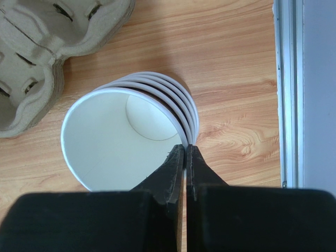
Say the depth of the top paper cup located at (105, 152). -> about 184 millimetres
How far is the point at (13, 146) from me, looking through this camera? -> about 299 millimetres
Which has the larger distance to the camera, the point at (329, 14) or the point at (166, 175)? -> the point at (329, 14)
If I'm looking through this camera, how far away is the point at (218, 17)? -> about 268 millimetres
Say how much deeper the point at (272, 39) sits than the point at (66, 209). -> about 245 millimetres
Depth estimate for the point at (91, 49), please. -> about 211 millimetres
